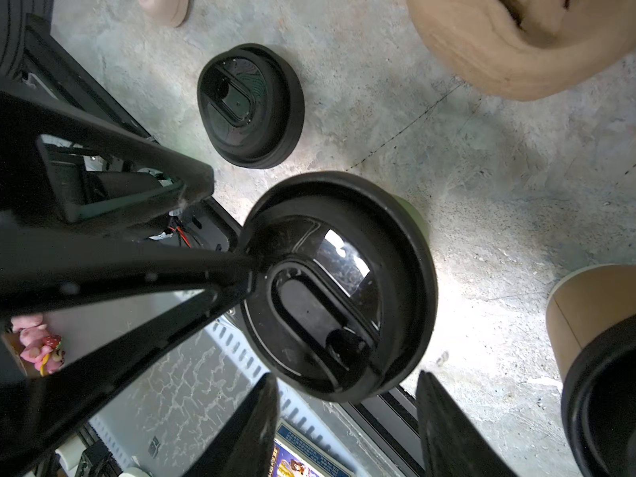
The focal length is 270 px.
<question>I want to know how far the spot at pixel (123, 346) is from the camera.
[a] 151 millimetres [b] 87 millimetres [c] 263 millimetres [d] 459 millimetres</question>
<answer>b</answer>
<question>How much further from the camera does the spot at pixel (202, 39) appear to be than the spot at pixel (439, 72)?
[a] 89 millimetres [b] 31 millimetres [c] 18 millimetres [d] 52 millimetres</question>
<answer>a</answer>
<question>Which is the far one, the spot at pixel (330, 152) or the spot at pixel (189, 122)?
[a] the spot at pixel (330, 152) [b] the spot at pixel (189, 122)</question>
<answer>b</answer>
